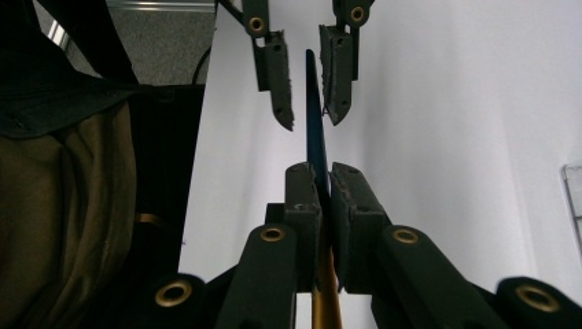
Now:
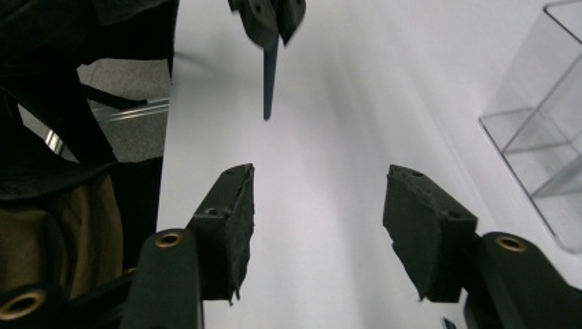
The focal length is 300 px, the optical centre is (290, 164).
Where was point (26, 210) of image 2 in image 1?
[38, 141]
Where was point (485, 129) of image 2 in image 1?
[565, 182]
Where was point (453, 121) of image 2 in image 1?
[532, 163]
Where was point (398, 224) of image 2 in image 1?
on the gripper
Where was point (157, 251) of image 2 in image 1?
on the gripper
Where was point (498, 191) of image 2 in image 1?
[556, 262]
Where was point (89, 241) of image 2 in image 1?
[102, 183]
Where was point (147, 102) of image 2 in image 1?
out of view
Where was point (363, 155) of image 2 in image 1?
[418, 179]
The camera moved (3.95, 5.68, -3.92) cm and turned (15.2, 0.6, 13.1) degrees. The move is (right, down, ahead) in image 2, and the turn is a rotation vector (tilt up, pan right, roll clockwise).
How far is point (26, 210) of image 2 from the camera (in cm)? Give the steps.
Same point in image 1: (38, 141)
Lens distortion: small
Without the rotation = (38, 141) rotated by (-15.2, -0.6, -13.1) degrees = (33, 283)
Disparity in y = 283 - 210 = 73 px
Pixels from centre = 283 - 164 = 119 px
Depth = (focal length · move down - pixels from centre · move ahead) / disparity = (300 · 5.68 - 119 · (-3.92)) / 73 = (1704 - (-466.48)) / 73 = 2170.48 / 73 = 29.7 cm
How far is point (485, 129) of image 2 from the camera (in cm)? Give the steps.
Same point in image 1: (565, 182)
Lens distortion: small
Without the rotation = (565, 182) rotated by (-15.2, -0.6, -13.1) degrees = (572, 198)
Disparity in x = 572 - 485 = 87 px
Pixels from centre = 572 - 290 = 282 px
Depth = (focal length · move right - pixels from centre · move ahead) / disparity = (300 · 3.95 - 282 · (-3.92)) / 87 = (1185 - (-1105.44)) / 87 = 2290.44 / 87 = 26.3 cm
